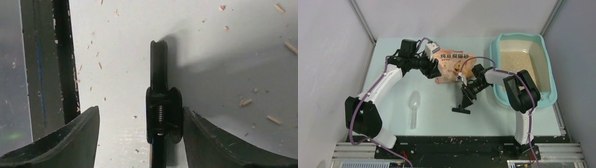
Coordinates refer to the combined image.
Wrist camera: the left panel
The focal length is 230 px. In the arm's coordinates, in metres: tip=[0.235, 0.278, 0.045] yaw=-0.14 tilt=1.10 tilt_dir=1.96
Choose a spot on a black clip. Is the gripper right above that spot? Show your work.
Black clip: pixel (161, 113)
Where the gripper would land: (157, 107)
Offset right in the image ≈ 0.003 m
Offset up in the image ≈ -0.005 m
Image right, in the arm's axes = (cos(yaw), sin(yaw)) = (cos(-0.14), sin(-0.14)) = (0.990, -0.140)
Image up, in the arm's axes = (-sin(yaw), cos(yaw)) = (0.140, 0.990)
Move = offset right * image right + offset up * image up = 0.003 * (0.990, -0.140) + (-0.005) * (0.140, 0.990) = (0.002, -0.005) m
Target = tip + move = (0.235, 0.278) + (0.002, -0.005) = (0.237, 0.273) m
Distance to move = sqrt(0.002^2 + (-0.005)^2) = 0.005 m
Lined up (within 0.02 m)? 0.005 < 0.02, so yes
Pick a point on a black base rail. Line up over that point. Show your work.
Black base rail: pixel (63, 32)
Where the gripper would land: (157, 107)
Offset right in the image ≈ -0.188 m
Offset up in the image ≈ 0.085 m
Image right, in the arm's axes = (cos(yaw), sin(yaw)) = (cos(-0.14), sin(-0.14)) = (0.990, -0.140)
Image up, in the arm's axes = (-sin(yaw), cos(yaw)) = (0.140, 0.990)
Move = offset right * image right + offset up * image up = -0.188 * (0.990, -0.140) + 0.085 * (0.140, 0.990) = (-0.174, 0.110) m
Target = tip + move = (0.235, 0.278) + (-0.174, 0.110) = (0.061, 0.388) m
Distance to move = sqrt((-0.174)^2 + 0.110^2) = 0.206 m
Lined up before the move (within 0.02 m)? 0.206 >= 0.02, so no
